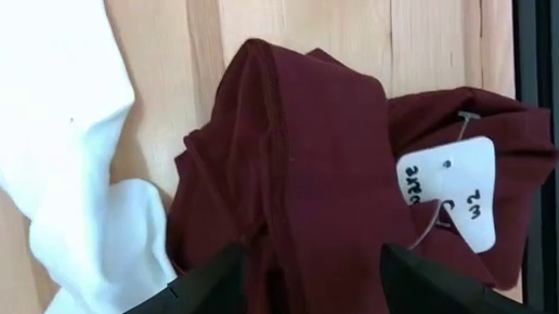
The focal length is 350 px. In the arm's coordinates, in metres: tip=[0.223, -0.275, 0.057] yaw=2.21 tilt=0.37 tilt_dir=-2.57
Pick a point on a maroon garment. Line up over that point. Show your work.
Maroon garment: at (306, 184)
Going straight down, the gripper lands at: (307, 258)
Error right in the image ≈ 0.000 m
Error up in the image ≈ 0.024 m
Image right, in the arm's axes = (cos(yaw), sin(yaw)) = (cos(2.21), sin(2.21)) = (-0.597, 0.803)
Image up, in the arm's axes = (-sin(yaw), cos(yaw)) = (-0.803, -0.597)
Move = error right × image right + error up × image up = 0.000 × (-0.597, 0.803) + 0.024 × (-0.803, -0.597) = (-0.019, -0.014) m
New position = tip + move = (0.223, -0.275) + (-0.019, -0.014) = (0.204, -0.289) m
Distance to move = √((-0.019)² + (-0.014)²) = 0.024 m
Lined up to begin with (within 0.02 m)? 0.024 ≥ 0.02, so no
